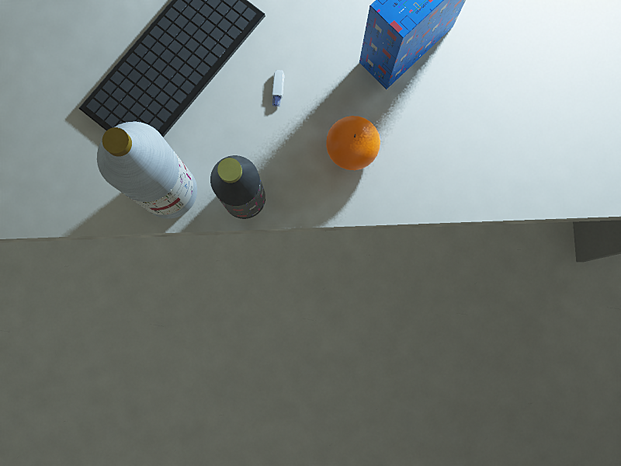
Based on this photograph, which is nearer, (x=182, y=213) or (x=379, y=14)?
(x=379, y=14)

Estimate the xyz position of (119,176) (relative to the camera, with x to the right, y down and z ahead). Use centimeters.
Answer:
(-22.8, -6.7, 86.5)

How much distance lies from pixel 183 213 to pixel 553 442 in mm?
1238

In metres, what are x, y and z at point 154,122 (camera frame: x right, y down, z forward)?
(-0.242, -0.171, 1.119)

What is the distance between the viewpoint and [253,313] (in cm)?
189.0

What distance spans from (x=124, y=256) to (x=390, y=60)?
110.6 centimetres

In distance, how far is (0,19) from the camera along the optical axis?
115.7 cm

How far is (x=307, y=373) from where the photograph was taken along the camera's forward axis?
1.871 meters

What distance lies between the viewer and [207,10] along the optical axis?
1.141 metres

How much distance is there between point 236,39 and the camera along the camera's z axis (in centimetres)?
113.9

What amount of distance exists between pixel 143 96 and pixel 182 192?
0.200m

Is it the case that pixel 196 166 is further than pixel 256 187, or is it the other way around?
pixel 196 166

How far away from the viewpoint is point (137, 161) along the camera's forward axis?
0.850 m

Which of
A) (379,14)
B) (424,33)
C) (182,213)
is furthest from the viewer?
(182,213)

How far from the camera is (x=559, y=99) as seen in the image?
114.1 centimetres

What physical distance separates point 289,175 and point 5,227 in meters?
0.444

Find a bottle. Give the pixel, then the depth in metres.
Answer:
[238, 186], 0.945 metres

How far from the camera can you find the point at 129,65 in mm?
1130
